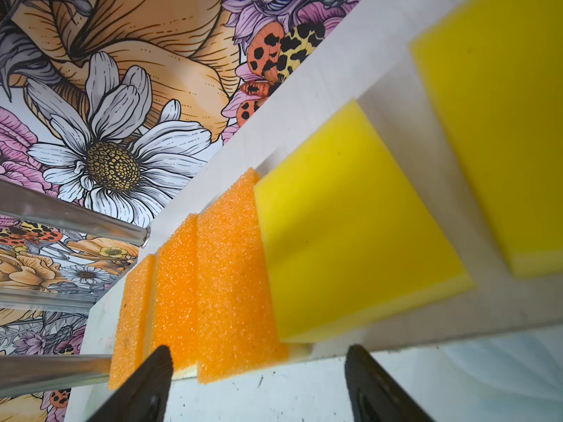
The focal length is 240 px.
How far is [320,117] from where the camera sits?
0.17 meters

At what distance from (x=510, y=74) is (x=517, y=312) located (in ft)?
0.22

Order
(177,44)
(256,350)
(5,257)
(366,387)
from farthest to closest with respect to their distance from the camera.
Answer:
(5,257) → (177,44) → (256,350) → (366,387)

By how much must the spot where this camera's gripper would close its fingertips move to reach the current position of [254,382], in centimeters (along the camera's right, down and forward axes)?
(-1.7, 9.5, 12.1)

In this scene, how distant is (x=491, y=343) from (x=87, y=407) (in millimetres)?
734

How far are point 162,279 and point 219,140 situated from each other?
0.719ft

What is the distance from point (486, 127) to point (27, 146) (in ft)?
1.58

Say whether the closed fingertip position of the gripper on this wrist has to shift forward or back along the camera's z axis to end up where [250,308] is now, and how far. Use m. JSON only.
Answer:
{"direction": "forward", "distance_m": 0.034}

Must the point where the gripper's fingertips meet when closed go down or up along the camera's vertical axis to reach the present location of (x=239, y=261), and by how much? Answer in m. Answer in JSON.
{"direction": "up", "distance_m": 0.025}

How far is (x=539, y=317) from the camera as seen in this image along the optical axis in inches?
3.07

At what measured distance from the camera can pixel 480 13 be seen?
0.09 meters

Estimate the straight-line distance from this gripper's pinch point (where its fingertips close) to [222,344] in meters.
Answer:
0.05

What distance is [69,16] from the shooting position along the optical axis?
222 mm

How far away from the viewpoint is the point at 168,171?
15.18 inches

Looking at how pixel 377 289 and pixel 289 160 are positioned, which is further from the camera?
pixel 289 160

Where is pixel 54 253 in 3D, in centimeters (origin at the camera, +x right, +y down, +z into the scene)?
(-53.8, 9.4, 50.4)

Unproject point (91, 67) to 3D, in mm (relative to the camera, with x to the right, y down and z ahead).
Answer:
(-219, -154, 258)

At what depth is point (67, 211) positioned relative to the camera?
26.1 cm

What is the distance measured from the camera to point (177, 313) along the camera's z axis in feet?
0.58

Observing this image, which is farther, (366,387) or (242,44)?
(242,44)

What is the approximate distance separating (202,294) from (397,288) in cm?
12.7

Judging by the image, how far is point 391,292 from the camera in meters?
0.08

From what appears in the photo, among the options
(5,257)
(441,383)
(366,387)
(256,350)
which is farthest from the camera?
(5,257)

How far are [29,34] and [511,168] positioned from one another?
1.279ft

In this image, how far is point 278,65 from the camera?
301 mm

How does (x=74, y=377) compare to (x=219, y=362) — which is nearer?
(x=219, y=362)

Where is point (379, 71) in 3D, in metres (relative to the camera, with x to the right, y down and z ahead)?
(0.055, -0.074, 0.145)
